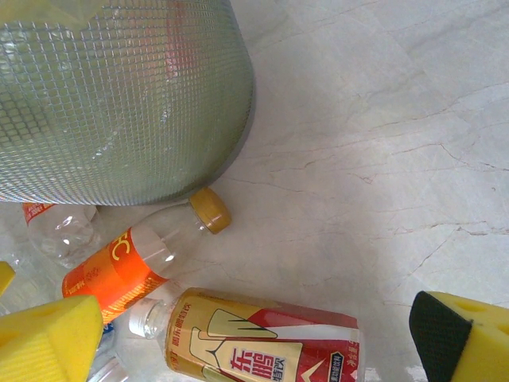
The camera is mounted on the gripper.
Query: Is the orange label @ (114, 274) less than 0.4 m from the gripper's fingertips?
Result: yes
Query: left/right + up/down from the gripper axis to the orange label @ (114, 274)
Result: left 0.112 m; down 0.098 m
